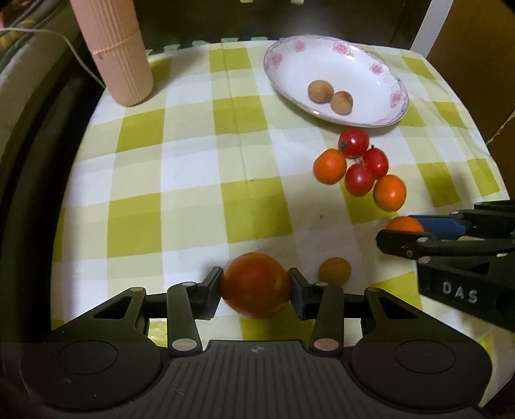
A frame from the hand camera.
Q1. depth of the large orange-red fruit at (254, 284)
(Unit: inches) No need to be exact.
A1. 5 inches

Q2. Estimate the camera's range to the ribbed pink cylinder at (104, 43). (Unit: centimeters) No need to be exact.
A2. 15 centimeters

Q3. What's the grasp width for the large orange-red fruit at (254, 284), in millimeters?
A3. 39 millimeters

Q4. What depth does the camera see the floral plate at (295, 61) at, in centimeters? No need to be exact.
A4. 27 centimeters

